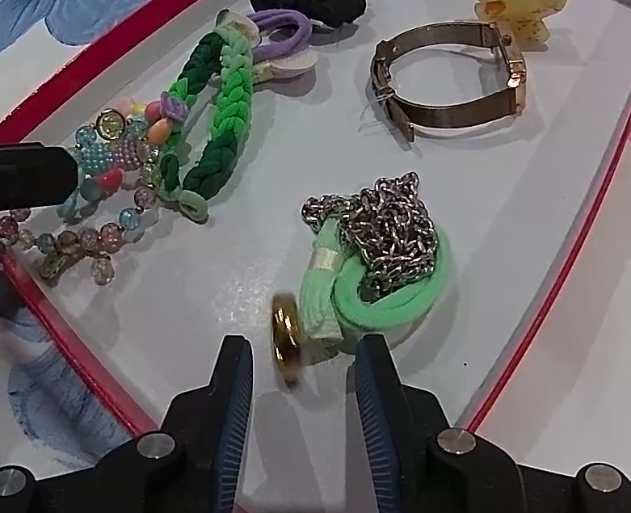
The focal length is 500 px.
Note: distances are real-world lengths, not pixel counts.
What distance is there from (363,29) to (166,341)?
160 mm

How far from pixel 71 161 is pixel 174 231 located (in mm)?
44

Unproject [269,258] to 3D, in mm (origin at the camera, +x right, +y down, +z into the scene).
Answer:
(-15, 1, 158)

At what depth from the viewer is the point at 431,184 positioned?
0.536 ft

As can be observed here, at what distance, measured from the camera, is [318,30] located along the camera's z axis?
0.699ft

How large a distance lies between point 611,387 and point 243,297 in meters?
0.115

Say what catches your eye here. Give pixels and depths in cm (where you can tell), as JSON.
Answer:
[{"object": "tray", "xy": [529, 218], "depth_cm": 15.0}, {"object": "mint hair tie", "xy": [384, 290]}, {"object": "beaded bracelet", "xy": [109, 194]}, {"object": "gold ring", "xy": [287, 338]}]

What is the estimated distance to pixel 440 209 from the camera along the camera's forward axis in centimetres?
15.8

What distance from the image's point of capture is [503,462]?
73 mm

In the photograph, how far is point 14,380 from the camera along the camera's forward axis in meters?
0.121

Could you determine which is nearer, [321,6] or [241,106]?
[241,106]

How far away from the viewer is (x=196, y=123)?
0.606ft

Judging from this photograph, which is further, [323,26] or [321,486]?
[323,26]

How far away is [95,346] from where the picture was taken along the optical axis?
0.151 m

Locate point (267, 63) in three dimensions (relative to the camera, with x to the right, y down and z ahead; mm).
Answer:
(-19, -80, 194)

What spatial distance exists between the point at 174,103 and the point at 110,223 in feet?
0.170

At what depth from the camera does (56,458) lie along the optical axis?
10.3cm

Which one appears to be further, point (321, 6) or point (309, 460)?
point (321, 6)
